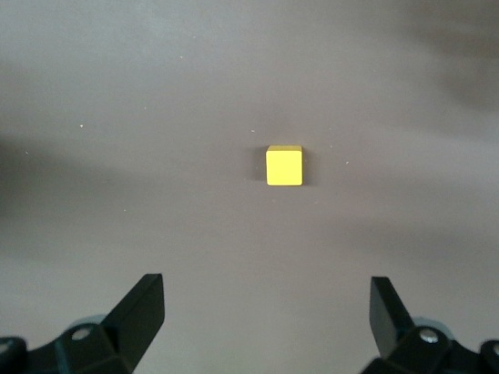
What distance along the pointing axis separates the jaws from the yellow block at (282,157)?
Around 32.8 cm forward.

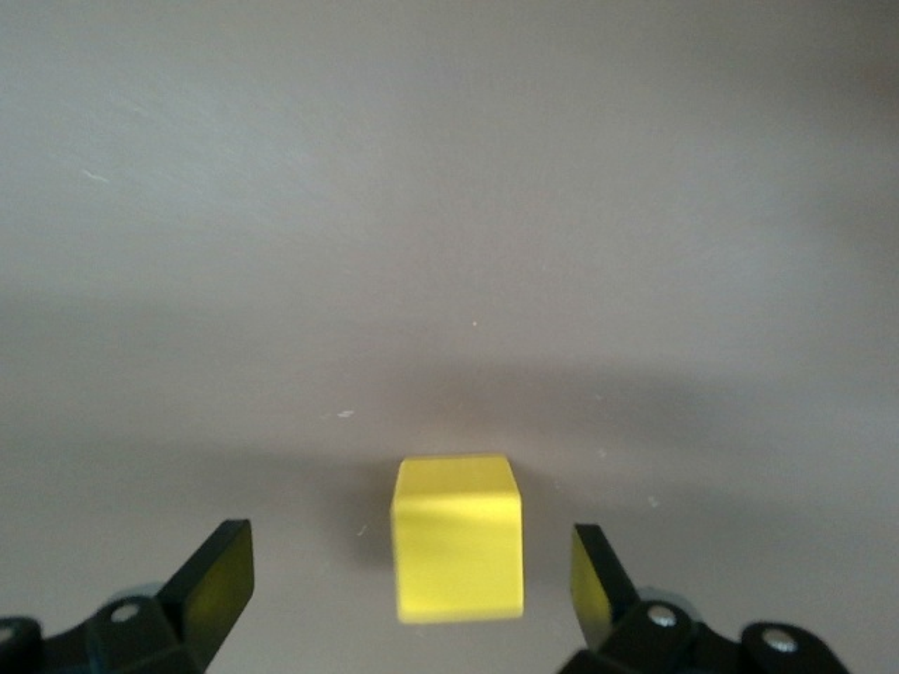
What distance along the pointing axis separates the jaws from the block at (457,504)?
Around 4.5 cm forward.

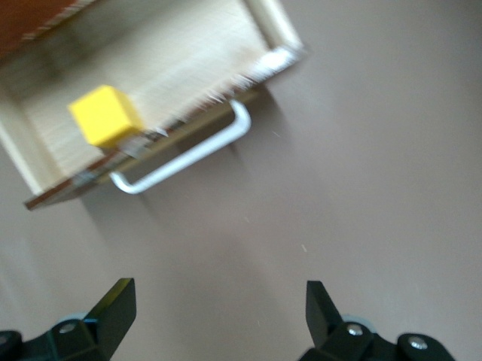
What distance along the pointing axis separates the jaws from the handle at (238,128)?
Around 16.6 cm forward.

